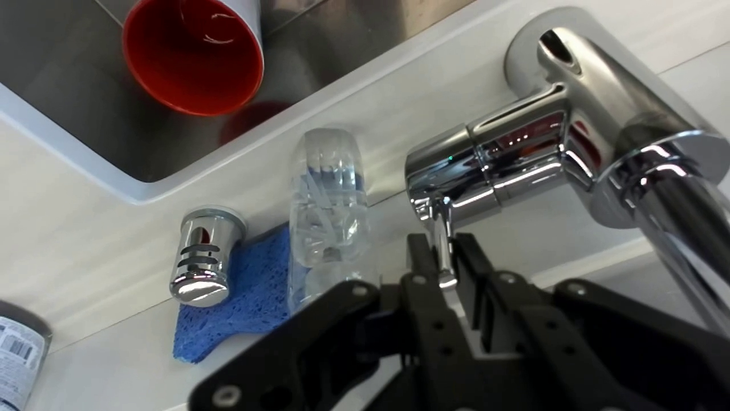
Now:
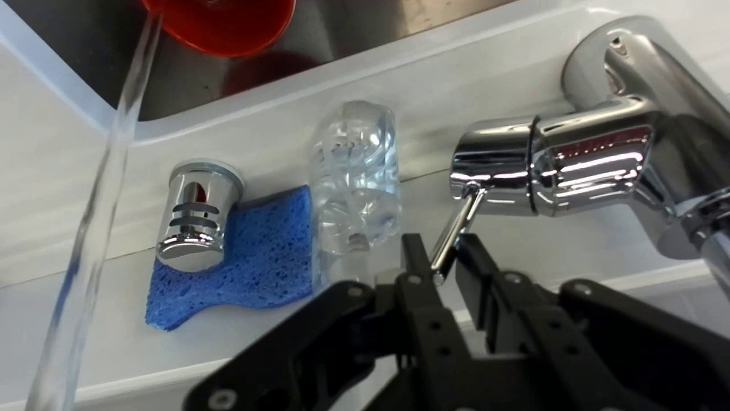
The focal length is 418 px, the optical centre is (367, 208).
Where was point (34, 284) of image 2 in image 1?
[92, 338]
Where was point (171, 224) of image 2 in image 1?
[179, 264]
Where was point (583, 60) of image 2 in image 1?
[518, 58]
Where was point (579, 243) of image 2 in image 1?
[548, 230]
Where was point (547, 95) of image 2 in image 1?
[497, 96]
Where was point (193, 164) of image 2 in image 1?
[197, 211]
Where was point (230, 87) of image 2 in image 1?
[221, 141]
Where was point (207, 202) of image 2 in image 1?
[211, 242]
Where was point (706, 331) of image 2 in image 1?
on the gripper
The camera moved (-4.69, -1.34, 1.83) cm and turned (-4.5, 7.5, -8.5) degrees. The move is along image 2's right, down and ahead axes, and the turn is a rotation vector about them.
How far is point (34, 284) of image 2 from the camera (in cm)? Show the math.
Same point in image 1: (92, 338)
Lens distortion: small
Without the rotation = (92, 338) rotated by (4.5, -7.5, 8.5) degrees = (-4, 265)
Disparity in x = -4 - 34 = -38 px
Pixels from centre = -4 - 367 = -371 px
Depth = (focal length · move right - pixels from centre · move ahead) / disparity = (418 · (-4.69) - (-371) · 1.83) / (-38) = (-1960.42 - (-678.93)) / (-38) = -1281.49 / (-38) = 33.7 cm
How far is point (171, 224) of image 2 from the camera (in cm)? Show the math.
Same point in image 1: (179, 264)
Lens distortion: small
Without the rotation = (179, 264) rotated by (4.5, -7.5, 8.5) degrees = (106, 199)
Disparity in x = 106 - 171 = -65 px
Pixels from centre = 106 - 367 = -261 px
Depth = (focal length · move right - pixels from centre · move ahead) / disparity = (418 · (-4.69) - (-261) · 1.83) / (-65) = (-1960.42 - (-477.63)) / (-65) = -1482.79 / (-65) = 22.8 cm
